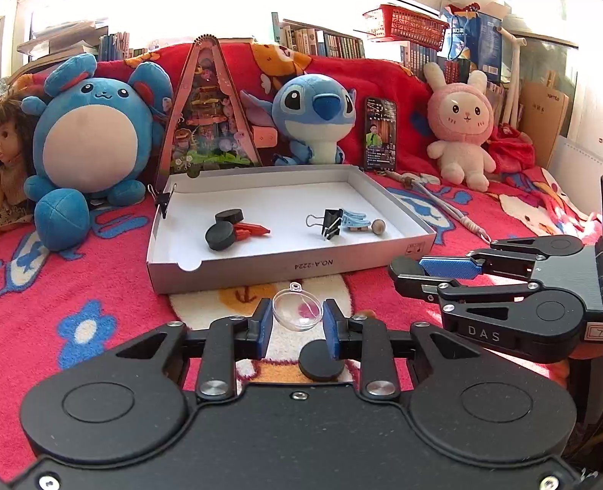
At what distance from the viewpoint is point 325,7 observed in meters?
0.518

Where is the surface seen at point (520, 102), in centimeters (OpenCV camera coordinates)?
(64.5, -41.0, 56.6)

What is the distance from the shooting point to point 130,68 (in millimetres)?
327

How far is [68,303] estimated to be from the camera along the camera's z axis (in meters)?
0.195

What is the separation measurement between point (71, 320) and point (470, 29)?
98.8 cm

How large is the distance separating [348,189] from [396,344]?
1.250 ft

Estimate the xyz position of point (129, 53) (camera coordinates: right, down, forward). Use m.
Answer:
(-0.307, -0.338, 0.352)

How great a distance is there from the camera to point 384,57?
21.77 inches

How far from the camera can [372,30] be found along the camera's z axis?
1.778 ft

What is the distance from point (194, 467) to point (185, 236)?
29.1 cm

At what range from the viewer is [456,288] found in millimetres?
168

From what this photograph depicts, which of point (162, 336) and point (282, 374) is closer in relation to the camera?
point (162, 336)

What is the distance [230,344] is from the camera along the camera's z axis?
83 millimetres

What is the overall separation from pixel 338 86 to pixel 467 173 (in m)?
0.349

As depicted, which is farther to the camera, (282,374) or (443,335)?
(282,374)

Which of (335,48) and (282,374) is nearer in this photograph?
(282,374)

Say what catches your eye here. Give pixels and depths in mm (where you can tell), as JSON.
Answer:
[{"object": "phone", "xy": [380, 134], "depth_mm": 553}, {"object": "black binder clip", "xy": [330, 223], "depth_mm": 320}, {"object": "wooden knob", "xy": [378, 226], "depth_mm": 343}, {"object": "clear plastic half-sphere", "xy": [297, 311]}, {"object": "white cardboard box", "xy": [263, 265], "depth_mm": 242}, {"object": "loose black disc", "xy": [322, 360], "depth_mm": 185}]

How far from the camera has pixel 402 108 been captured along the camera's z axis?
56.3cm
